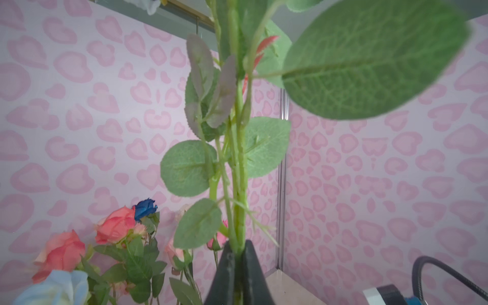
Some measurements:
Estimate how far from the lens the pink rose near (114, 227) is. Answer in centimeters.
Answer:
31.2 cm
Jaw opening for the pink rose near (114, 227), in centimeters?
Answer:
4.7 cm
